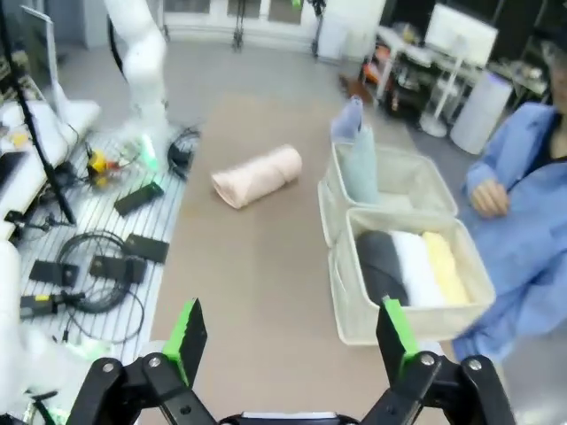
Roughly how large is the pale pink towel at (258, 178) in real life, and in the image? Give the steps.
True size ~ 21.9 cm
Opposite edges: (219, 194), (301, 161)
Size in the image = sqrt((301 - 219)**2 + (194 - 161)**2) = 88 px
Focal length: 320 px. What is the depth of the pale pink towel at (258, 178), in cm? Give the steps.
Distance from the camera = focal length * true size / size in the image = 320 * 21.9 / 88 = 79.6 cm
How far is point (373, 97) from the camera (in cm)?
327.3
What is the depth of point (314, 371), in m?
0.523
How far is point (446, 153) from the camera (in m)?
2.842
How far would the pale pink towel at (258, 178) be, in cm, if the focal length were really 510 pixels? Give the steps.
Distance from the camera = focal length * true size / size in the image = 510 * 21.9 / 88 = 126.9 cm
